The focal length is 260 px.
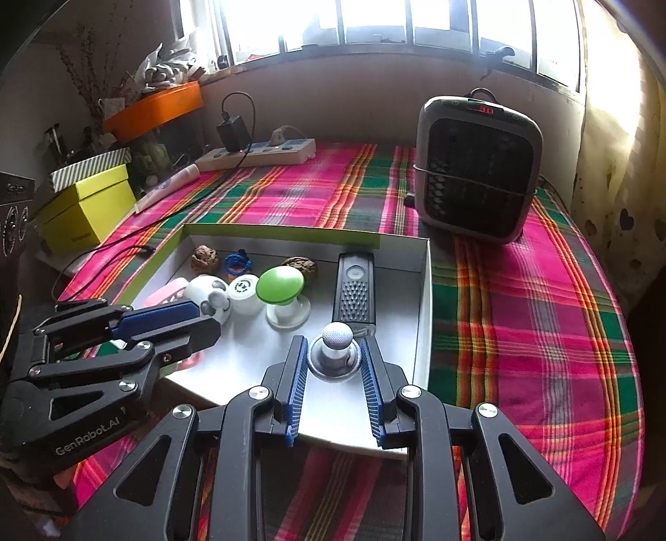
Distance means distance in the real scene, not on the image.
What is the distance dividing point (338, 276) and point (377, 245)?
42 mm

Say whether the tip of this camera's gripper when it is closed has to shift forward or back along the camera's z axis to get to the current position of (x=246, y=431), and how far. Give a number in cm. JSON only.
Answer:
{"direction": "back", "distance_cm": 6.9}

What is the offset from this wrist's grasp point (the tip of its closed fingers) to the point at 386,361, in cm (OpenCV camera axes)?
(3.4, 1.5, 2.4)

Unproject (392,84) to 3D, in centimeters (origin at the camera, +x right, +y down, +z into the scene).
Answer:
(12.3, -39.0, 39.2)

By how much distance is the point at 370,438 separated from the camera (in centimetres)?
12.1

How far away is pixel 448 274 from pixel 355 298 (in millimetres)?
92

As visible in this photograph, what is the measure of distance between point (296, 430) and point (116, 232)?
48.0 cm

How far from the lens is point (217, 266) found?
0.715 ft

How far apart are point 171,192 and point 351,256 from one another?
0.407m

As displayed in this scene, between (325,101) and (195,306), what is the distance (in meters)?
0.507

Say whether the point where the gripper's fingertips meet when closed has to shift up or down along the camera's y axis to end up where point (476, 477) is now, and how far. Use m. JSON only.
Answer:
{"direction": "down", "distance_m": 0.020}

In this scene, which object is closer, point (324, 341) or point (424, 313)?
point (324, 341)

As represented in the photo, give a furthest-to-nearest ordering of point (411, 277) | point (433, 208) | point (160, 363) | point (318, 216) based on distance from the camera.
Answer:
point (318, 216), point (433, 208), point (411, 277), point (160, 363)

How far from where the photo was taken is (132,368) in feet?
0.255

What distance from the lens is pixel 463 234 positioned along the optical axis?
22.2cm

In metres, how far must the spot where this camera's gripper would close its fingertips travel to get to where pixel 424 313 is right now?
0.064

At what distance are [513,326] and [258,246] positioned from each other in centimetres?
22.6

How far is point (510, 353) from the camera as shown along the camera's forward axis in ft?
0.467

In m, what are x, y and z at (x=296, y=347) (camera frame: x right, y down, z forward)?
(-0.015, 0.030, 0.108)

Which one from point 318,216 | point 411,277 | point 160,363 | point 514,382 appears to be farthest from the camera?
point 318,216

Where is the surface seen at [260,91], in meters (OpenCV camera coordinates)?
(-0.163, -0.435, 0.459)

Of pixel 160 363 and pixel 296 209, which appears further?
pixel 296 209

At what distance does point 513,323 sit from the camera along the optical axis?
0.159m

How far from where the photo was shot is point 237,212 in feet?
0.987

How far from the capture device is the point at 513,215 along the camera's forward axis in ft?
0.590

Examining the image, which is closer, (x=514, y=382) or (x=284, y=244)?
(x=514, y=382)

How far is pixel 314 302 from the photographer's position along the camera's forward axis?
19.2cm
